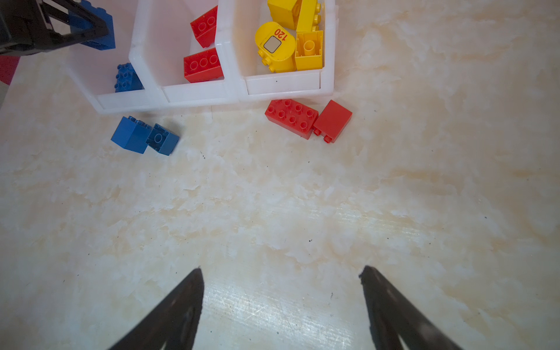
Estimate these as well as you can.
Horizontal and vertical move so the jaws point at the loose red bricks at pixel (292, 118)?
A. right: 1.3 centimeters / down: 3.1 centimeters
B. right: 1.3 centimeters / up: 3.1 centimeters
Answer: B.
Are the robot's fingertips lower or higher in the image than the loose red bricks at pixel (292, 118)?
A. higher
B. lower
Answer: B.
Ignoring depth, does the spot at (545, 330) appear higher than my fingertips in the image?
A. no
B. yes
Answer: A.
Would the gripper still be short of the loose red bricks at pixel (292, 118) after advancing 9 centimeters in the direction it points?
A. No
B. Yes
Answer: B.
